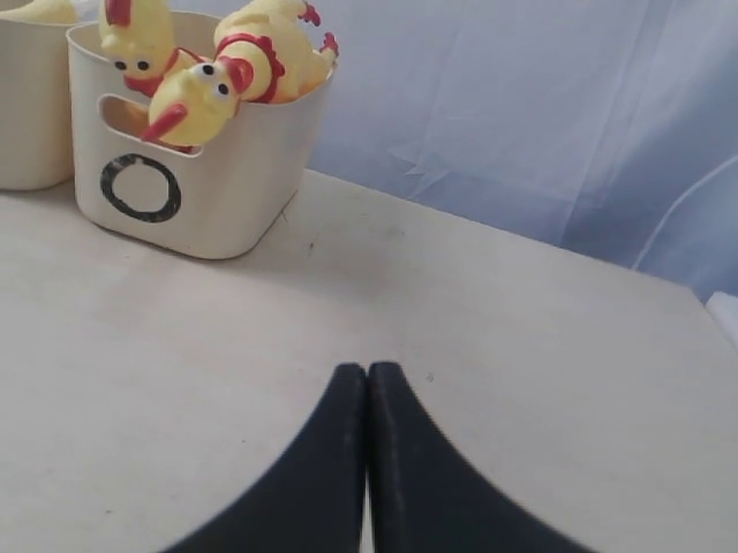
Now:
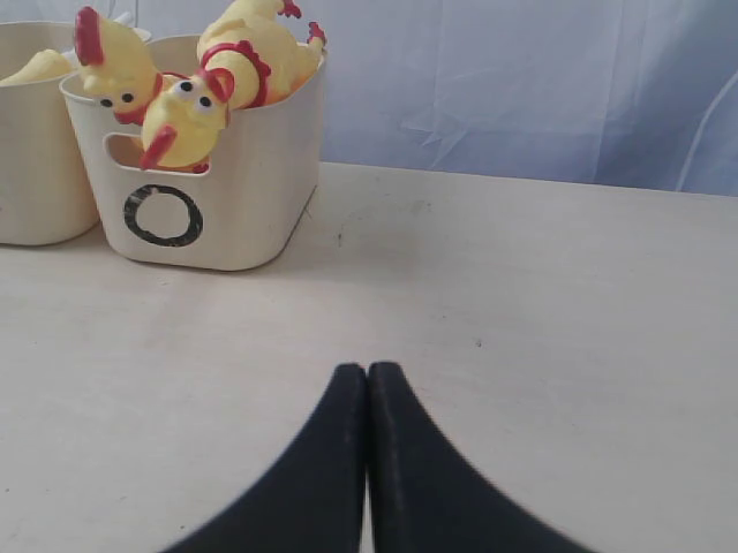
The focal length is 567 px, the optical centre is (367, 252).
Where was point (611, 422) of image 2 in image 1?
[541, 479]
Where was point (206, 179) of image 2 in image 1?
[195, 161]
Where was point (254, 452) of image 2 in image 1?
[189, 446]
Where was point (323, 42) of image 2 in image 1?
[335, 54]
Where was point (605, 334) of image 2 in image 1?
[548, 394]
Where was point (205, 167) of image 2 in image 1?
[197, 150]
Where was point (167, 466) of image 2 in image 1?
[98, 443]
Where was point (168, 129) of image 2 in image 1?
[181, 108]
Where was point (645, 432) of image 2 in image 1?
[570, 495]
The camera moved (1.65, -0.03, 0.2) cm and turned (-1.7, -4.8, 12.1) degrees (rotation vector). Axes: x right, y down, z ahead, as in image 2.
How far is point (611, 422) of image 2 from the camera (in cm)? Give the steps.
Same point in image 1: (541, 479)
Lens distortion: small
Corrected for the turn = (541, 479) rotated by (1.7, 4.8, -12.1) degrees = (636, 420)
Disparity in x = 636 - 611 = 25 px
Pixels from centre = 636 - 367 = 269 px
Depth = (focal length × move right - pixels from centre × move ahead) / disparity = (567 × 1.65 - 269 × 0.2) / 25 = (935.55 - 53.8) / 25 = 881.75 / 25 = 35.3 cm
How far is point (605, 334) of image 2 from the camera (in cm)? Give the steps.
Same point in image 1: (548, 394)
Lens distortion: small
Corrected for the turn = (548, 394) rotated by (1.7, 4.8, -12.1) degrees = (625, 334)
Disparity in x = 625 - 605 = 20 px
Pixels from centre = 625 - 367 = 258 px
Depth = (focal length × move right - pixels from centre × move ahead) / disparity = (567 × 1.65 - 258 × 0.2) / 20 = (935.55 - 51.6) / 20 = 883.95 / 20 = 44.2 cm
